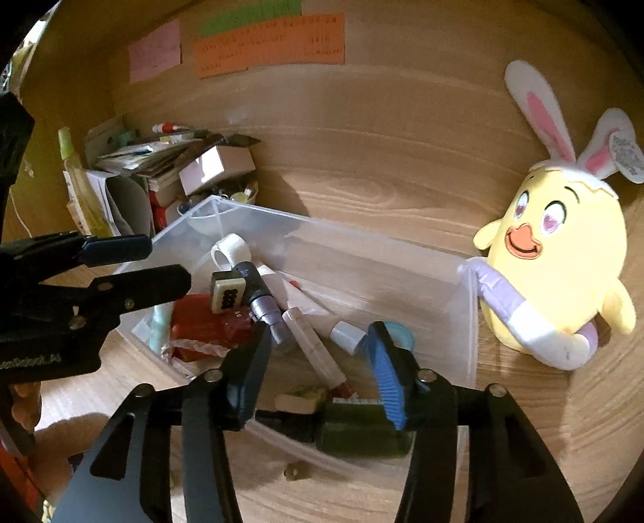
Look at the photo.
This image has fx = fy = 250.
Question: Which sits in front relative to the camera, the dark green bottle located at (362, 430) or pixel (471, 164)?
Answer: the dark green bottle located at (362, 430)

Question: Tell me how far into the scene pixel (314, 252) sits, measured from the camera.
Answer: around 226 mm

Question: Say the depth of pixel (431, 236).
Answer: around 292 mm

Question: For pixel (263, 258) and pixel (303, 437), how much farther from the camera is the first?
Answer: around 139 mm

